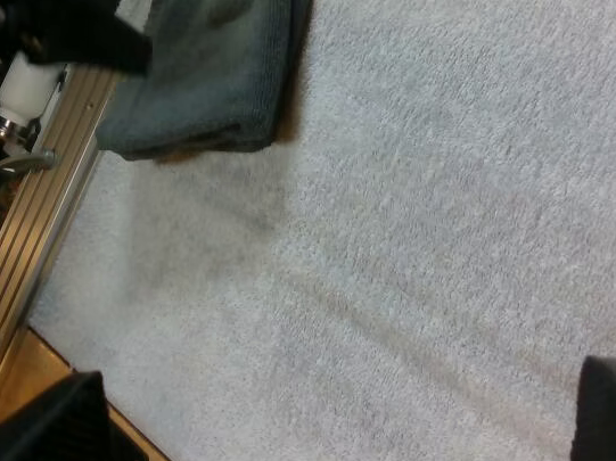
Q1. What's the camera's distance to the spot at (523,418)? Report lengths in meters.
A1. 0.336m

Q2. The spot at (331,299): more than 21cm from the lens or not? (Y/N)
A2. Y

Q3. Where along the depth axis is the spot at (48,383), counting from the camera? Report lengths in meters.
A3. 0.575m

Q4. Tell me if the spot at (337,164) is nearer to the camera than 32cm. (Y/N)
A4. N

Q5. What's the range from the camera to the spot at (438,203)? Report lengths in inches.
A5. 15.6in

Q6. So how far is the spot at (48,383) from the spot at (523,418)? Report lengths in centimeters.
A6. 40.1cm

